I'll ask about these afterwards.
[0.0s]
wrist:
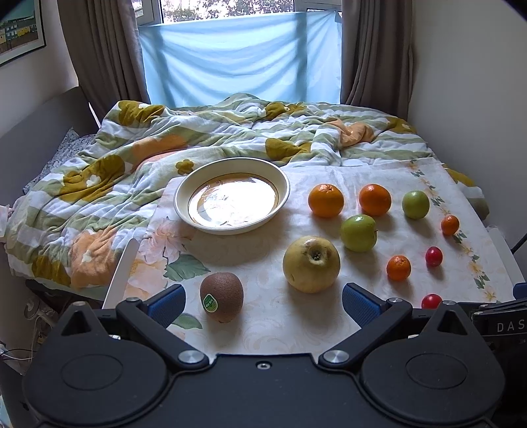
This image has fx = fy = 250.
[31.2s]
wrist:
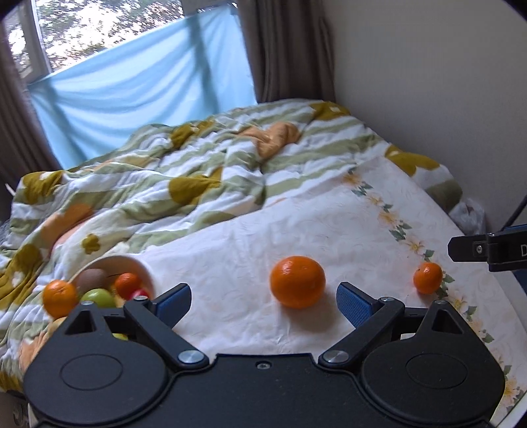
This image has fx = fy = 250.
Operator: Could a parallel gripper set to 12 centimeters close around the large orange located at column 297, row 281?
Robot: yes
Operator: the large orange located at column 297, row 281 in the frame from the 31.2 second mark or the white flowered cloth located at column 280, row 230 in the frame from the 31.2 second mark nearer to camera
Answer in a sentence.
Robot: The nearer one is the large orange.
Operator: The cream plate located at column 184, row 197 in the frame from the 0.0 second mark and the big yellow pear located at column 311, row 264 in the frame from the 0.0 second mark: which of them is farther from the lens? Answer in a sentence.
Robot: The cream plate is further.
